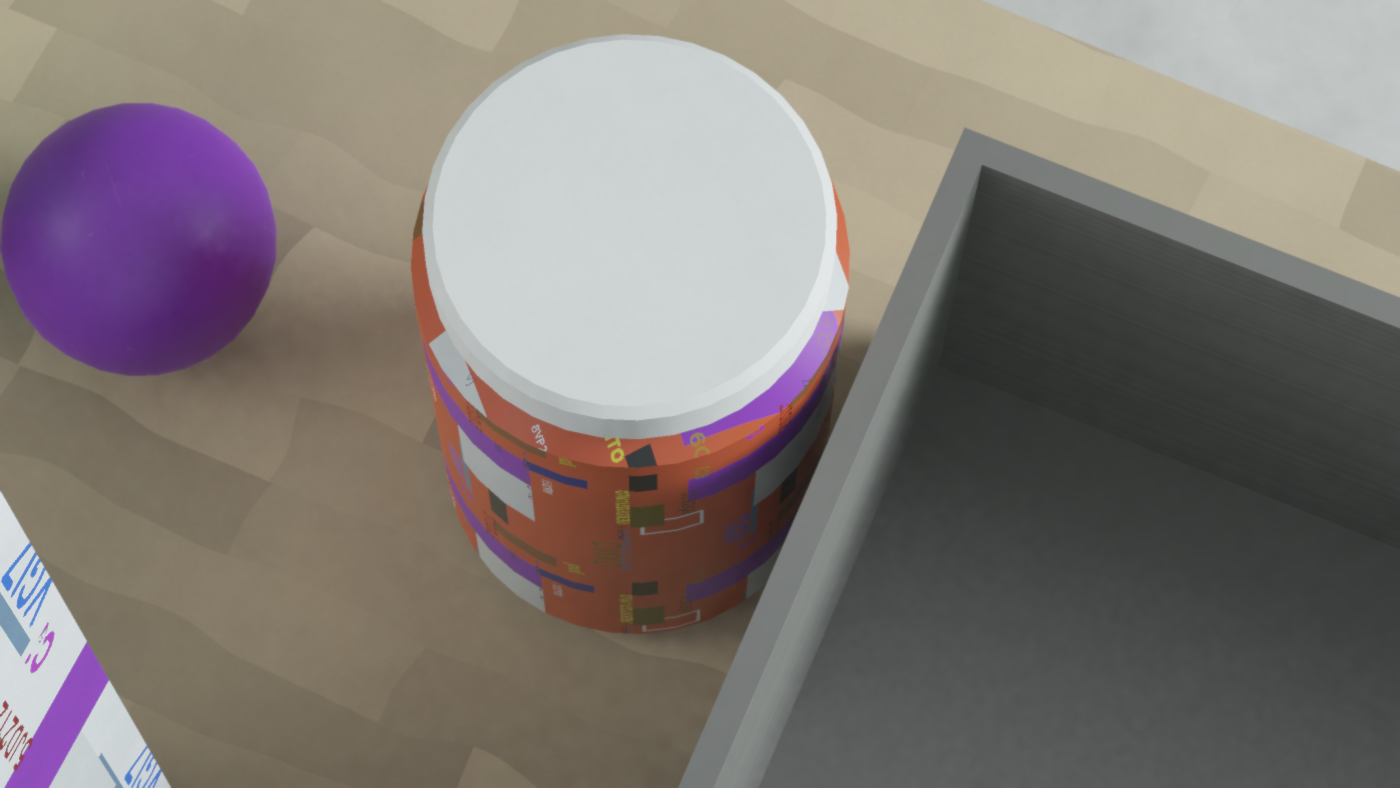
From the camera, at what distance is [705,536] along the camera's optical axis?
2.402 ft

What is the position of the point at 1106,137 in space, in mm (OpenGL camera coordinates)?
(93, 59, -838)

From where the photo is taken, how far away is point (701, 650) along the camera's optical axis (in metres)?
0.798

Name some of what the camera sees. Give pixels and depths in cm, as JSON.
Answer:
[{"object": "jar", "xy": [630, 328], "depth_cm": 66.8}]

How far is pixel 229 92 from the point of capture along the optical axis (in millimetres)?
839

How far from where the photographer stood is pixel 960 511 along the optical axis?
2.642ft

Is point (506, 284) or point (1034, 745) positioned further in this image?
point (1034, 745)

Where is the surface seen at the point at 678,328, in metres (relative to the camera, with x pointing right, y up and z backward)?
(-0.004, 0.012, -0.668)

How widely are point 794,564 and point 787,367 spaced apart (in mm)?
37

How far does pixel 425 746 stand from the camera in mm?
790

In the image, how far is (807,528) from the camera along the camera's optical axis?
0.682 m

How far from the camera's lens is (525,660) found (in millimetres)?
796

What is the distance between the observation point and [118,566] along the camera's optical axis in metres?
0.802

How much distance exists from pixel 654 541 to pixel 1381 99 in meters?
1.039

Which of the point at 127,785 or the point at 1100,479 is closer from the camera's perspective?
the point at 127,785

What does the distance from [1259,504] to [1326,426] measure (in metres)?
0.054

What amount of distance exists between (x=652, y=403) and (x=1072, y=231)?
103 mm

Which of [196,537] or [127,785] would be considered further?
[196,537]
